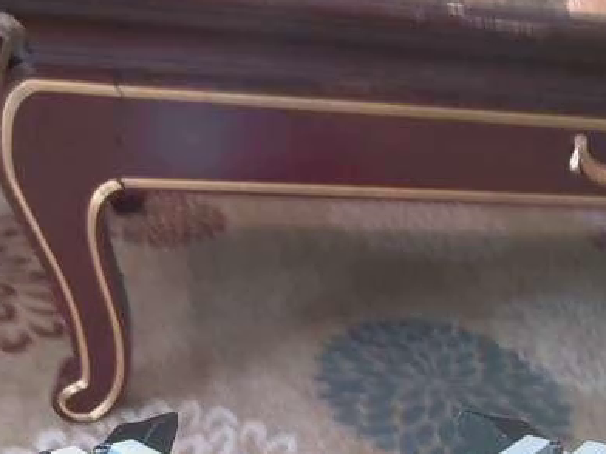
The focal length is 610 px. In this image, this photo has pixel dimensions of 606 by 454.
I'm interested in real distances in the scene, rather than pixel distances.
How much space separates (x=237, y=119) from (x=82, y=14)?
16.6 cm

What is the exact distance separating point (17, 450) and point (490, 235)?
1.14 meters

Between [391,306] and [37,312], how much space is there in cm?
59.7

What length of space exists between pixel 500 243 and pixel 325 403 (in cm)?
77.9

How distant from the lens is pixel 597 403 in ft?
2.90

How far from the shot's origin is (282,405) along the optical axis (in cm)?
80.1

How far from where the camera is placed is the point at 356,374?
88.4cm

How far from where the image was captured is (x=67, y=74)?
1.867ft

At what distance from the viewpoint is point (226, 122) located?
0.62 m

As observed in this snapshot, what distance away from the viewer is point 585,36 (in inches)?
24.43

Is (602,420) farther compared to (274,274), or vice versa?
(274,274)

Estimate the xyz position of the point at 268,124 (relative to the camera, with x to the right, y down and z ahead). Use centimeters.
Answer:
(-3.5, -10.2, 62.5)

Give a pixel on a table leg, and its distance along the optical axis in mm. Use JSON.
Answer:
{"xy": [84, 308], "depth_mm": 673}

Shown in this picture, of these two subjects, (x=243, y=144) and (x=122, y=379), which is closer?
(x=243, y=144)

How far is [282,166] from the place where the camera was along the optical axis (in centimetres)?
64.8

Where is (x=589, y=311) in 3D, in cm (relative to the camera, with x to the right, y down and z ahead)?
(54.6, 16.2, 115.9)

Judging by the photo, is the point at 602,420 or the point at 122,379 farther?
the point at 602,420

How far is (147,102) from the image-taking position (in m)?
0.59
